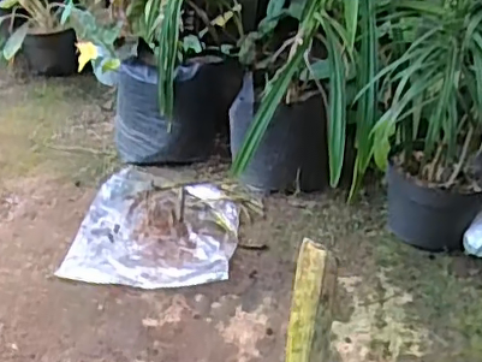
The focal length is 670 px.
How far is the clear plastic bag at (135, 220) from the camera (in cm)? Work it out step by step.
Endpoints: (77, 230), (238, 229)
Actual span ≈ 34.6 cm
Span in pixels = √((238 - 77)² + (230 - 229)²) = 161 px
Depth = focal length × actual span / span in pixels = 670 × 34.6 / 161 = 144.0 cm
